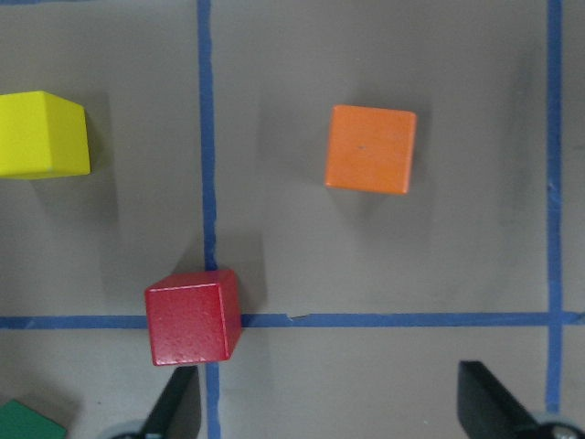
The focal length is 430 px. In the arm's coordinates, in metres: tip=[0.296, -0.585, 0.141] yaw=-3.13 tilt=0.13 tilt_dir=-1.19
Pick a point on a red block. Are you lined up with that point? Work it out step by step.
Red block: at (194, 315)
Spot straight below the gripper: (321, 301)
Error right in the image ≈ -0.079 m
Error up in the image ≈ 0.001 m
Image right, in the arm's axes = (cos(yaw), sin(yaw)) = (cos(-3.13), sin(-3.13)) = (-1.000, -0.012)
Image up, in the arm's axes = (-sin(yaw), cos(yaw)) = (0.012, -1.000)
Move = error right × image right + error up × image up = -0.079 × (-1.000, -0.012) + 0.001 × (0.012, -1.000) = (0.079, 0.000) m
New position = tip + move = (0.296, -0.585) + (0.079, 0.000) = (0.375, -0.585) m
Length of the move = √(0.079² + 0.000²) = 0.079 m
Lined up (within 0.02 m)? 0.079 ≥ 0.02, so no
